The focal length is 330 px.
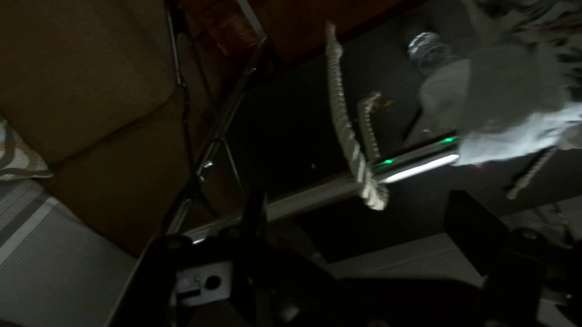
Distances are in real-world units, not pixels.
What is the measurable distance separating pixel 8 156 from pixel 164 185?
1.046 ft

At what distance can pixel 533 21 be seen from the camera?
29.0 centimetres

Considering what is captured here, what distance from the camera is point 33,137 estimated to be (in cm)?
75.7

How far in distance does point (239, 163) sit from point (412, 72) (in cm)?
41.4

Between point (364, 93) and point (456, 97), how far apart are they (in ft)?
1.276

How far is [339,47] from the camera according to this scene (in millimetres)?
415

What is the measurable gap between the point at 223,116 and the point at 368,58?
0.282 metres

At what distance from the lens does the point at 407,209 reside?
822mm

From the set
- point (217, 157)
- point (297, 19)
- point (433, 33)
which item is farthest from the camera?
point (297, 19)

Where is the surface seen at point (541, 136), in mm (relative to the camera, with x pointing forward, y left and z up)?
(220, -163, 19)

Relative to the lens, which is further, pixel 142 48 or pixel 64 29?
pixel 142 48

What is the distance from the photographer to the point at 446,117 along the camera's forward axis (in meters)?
0.272

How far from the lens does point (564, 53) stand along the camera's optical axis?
23.6cm

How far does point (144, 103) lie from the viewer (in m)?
0.709

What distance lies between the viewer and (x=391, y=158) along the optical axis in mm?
261

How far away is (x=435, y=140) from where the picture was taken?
0.819 ft

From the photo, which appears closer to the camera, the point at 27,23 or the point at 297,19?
the point at 27,23

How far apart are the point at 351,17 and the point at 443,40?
468mm

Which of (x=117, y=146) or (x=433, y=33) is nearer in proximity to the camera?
(x=433, y=33)

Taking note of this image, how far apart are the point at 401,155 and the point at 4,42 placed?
74.4 cm

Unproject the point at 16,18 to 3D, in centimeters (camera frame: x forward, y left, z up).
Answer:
(58.9, 48.7, 25.8)

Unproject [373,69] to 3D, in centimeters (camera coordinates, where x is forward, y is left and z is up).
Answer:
(62.1, -14.9, 17.8)

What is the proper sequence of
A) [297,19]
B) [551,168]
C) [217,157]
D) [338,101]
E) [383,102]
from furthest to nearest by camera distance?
[297,19] > [551,168] > [383,102] > [217,157] > [338,101]
